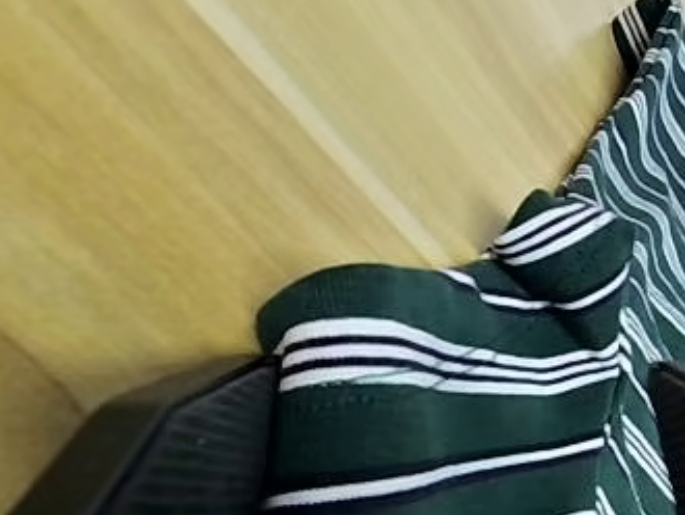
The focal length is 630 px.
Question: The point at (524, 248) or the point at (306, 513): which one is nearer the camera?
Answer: the point at (306, 513)

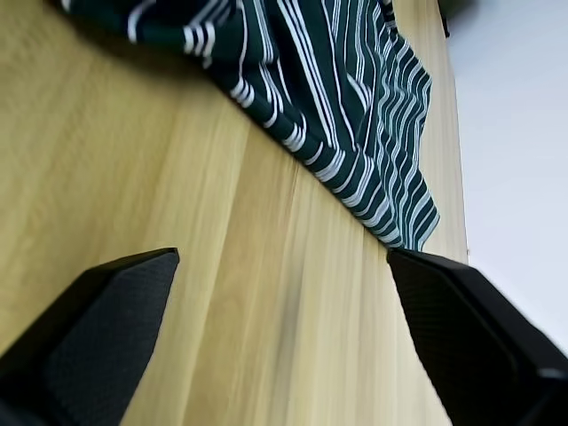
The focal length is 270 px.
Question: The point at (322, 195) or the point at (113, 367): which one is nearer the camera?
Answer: the point at (113, 367)

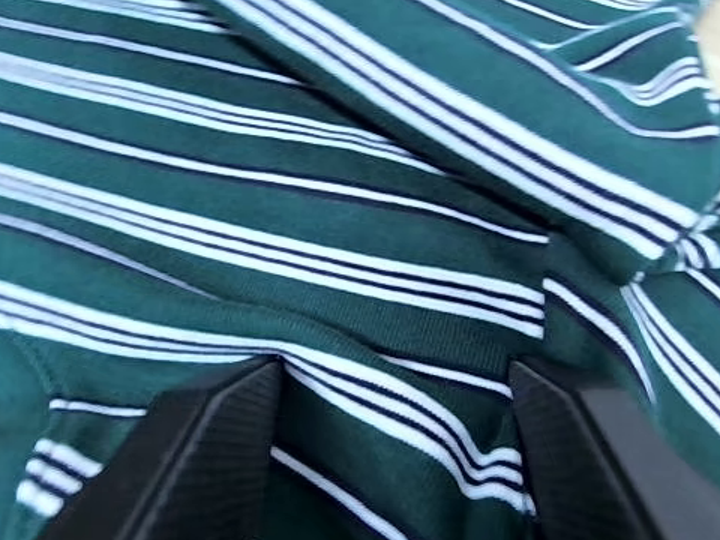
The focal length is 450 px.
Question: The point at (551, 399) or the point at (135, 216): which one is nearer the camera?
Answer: the point at (551, 399)

